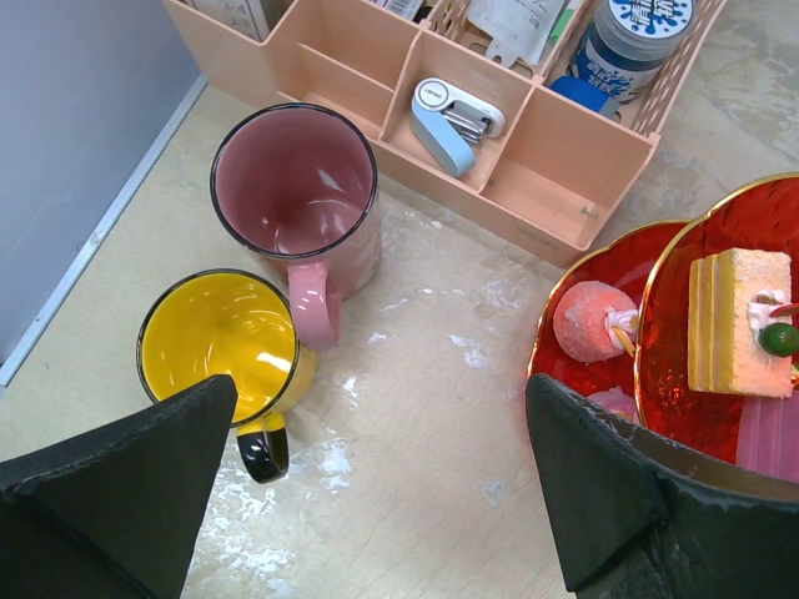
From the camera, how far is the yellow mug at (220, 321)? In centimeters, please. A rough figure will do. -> 33
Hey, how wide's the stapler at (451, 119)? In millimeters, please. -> 56
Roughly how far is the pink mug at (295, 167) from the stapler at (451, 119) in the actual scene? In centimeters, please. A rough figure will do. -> 12
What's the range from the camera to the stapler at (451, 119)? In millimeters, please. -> 338
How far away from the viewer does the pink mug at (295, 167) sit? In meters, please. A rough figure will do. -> 0.30
